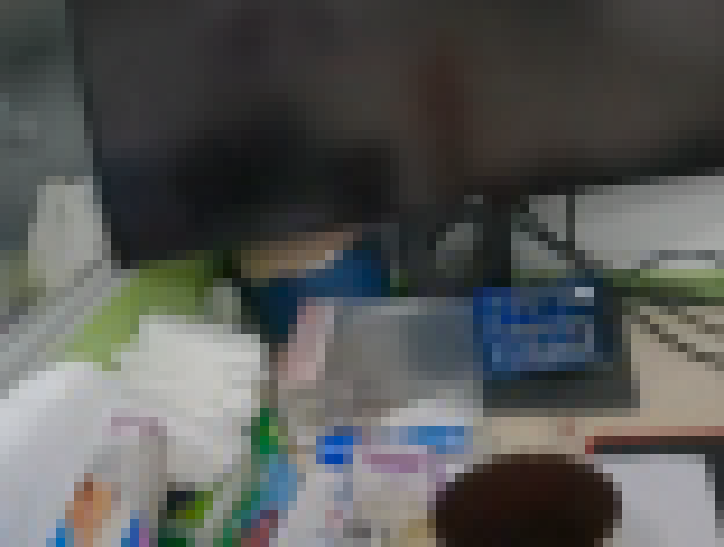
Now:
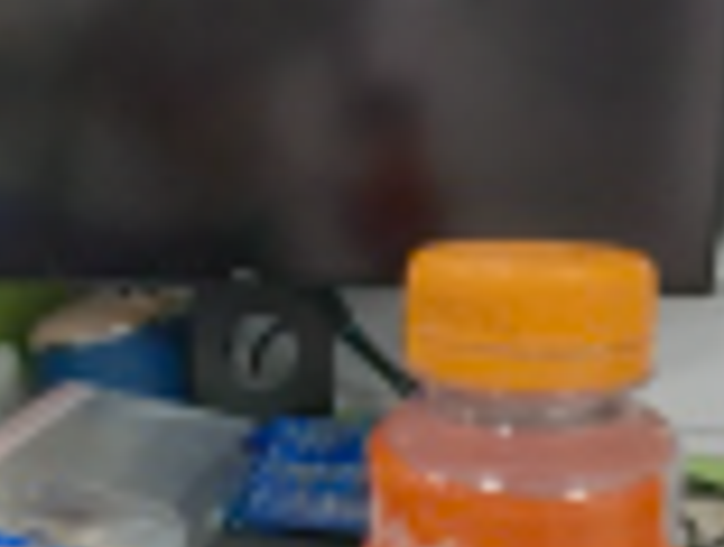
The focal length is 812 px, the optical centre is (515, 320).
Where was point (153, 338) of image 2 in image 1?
[360, 254]
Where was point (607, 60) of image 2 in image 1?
[704, 14]
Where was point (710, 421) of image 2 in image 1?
out of view
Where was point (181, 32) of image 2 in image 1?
[398, 28]
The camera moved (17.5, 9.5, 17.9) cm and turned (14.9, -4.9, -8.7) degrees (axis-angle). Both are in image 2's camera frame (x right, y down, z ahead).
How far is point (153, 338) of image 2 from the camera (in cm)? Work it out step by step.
Same point in image 1: (360, 254)
Lens distortion: too large to triangulate
Estimated depth ≈ 54.0 cm
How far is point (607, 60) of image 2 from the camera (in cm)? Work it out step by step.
Same point in image 1: (704, 14)
Lens distortion: too large to triangulate
Estimated depth ≈ 45.2 cm
